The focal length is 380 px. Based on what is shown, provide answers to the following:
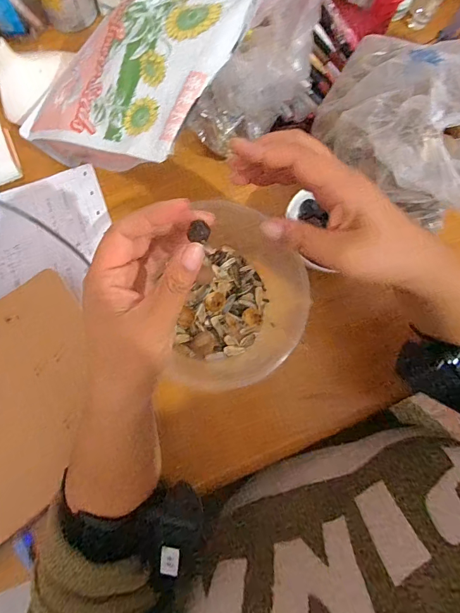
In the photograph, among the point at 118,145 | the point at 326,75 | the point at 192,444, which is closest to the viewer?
the point at 118,145

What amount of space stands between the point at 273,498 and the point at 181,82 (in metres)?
0.378

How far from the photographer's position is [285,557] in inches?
13.90

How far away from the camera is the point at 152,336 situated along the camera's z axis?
0.786 ft

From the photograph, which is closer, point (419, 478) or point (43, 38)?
point (419, 478)

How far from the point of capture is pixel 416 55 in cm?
30.6

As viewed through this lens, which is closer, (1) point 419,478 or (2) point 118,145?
(2) point 118,145

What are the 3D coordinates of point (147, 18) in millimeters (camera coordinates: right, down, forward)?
(-77, -269, 307)

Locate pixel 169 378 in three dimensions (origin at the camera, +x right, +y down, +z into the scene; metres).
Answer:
(-0.063, 0.066, 0.398)

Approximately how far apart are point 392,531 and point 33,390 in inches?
12.55

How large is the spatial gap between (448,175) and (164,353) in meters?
0.258

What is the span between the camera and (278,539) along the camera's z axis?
0.368 m

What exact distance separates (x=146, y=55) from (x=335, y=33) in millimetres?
315

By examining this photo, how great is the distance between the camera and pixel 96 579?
0.295m

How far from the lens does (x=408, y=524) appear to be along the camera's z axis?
31.9 cm

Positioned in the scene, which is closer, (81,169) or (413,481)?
(413,481)

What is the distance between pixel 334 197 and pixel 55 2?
18.85 inches

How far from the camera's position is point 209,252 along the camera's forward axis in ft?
1.395

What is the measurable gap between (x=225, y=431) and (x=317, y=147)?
28.9cm

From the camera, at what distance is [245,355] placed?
43.2cm

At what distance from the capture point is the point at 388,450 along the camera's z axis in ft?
1.259

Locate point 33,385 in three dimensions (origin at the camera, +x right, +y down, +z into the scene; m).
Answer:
(-0.192, 0.072, 0.379)

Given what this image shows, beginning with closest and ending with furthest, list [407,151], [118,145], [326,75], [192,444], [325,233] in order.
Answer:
[325,233], [118,145], [407,151], [192,444], [326,75]
